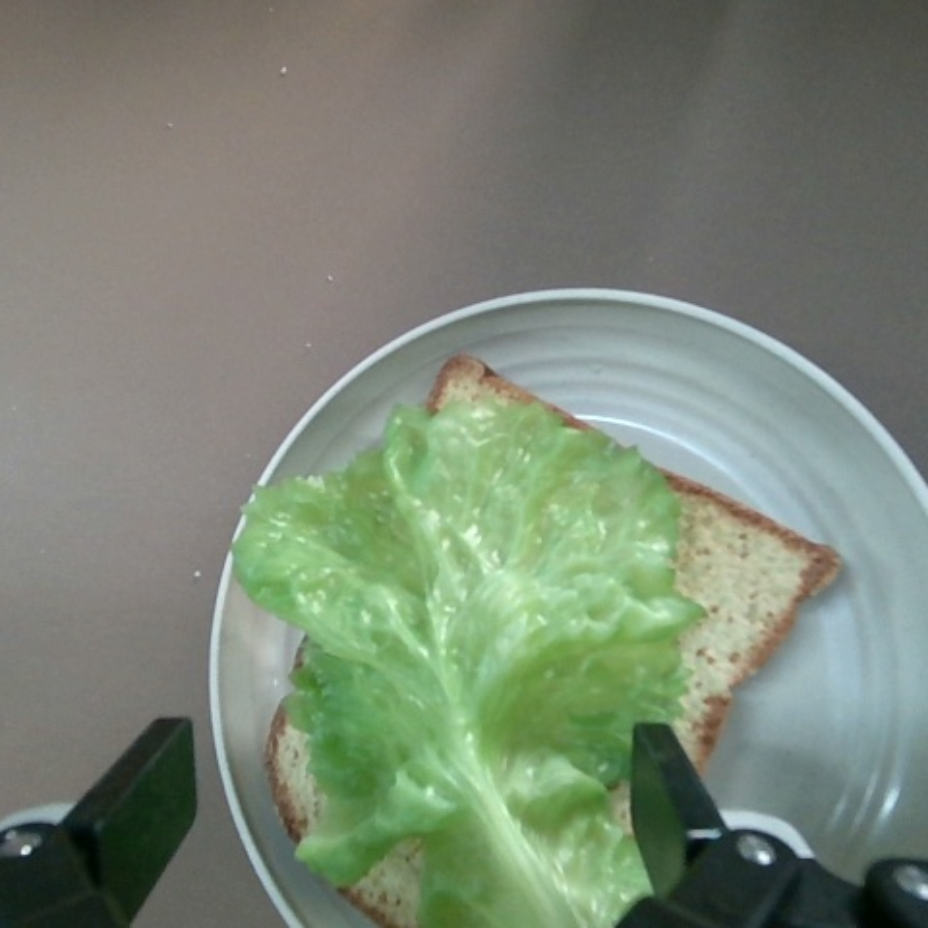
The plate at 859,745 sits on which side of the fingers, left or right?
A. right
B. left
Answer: A
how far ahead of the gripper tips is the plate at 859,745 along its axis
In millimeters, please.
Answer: 11 millimeters
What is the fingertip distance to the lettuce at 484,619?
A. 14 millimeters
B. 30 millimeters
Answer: B
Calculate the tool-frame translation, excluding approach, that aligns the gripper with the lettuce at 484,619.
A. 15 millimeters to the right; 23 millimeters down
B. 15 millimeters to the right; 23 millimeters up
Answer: B
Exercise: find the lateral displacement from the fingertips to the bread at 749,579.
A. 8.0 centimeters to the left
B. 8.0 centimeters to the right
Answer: B
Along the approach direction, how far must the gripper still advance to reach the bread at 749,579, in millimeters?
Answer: 23 millimeters
